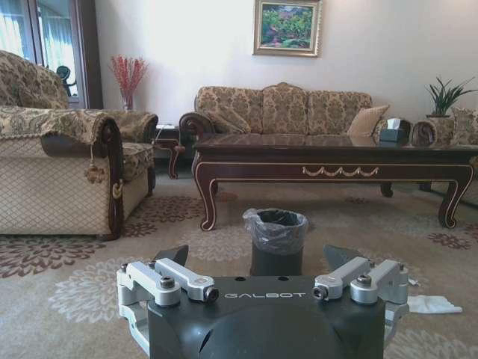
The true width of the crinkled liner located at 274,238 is 24.5 centimeters.
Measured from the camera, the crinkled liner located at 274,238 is 112.2 centimeters away.
